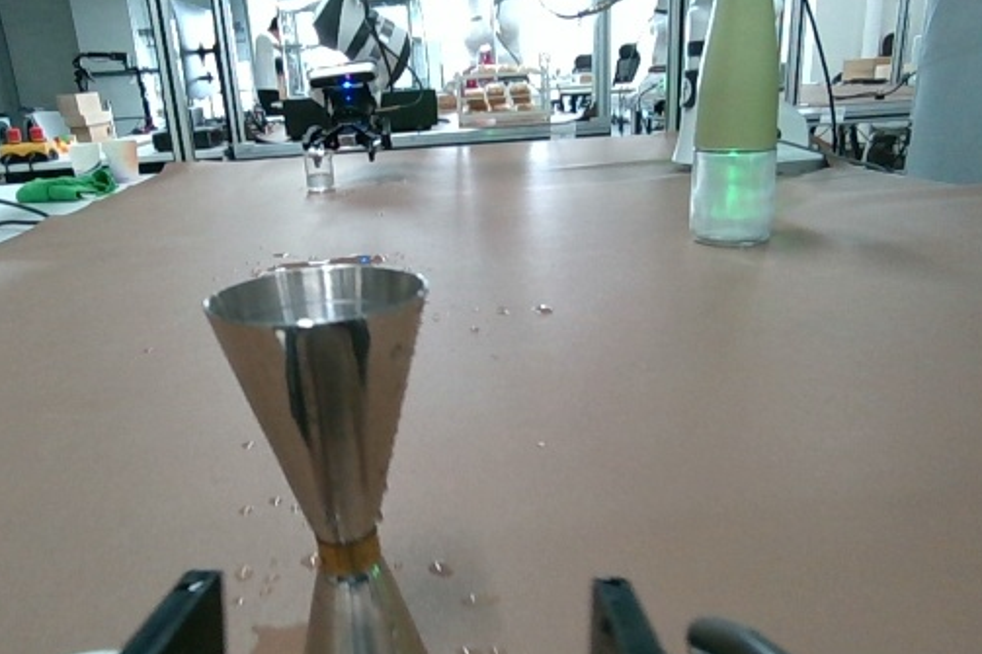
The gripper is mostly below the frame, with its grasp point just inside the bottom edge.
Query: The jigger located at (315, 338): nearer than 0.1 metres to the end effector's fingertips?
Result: Yes
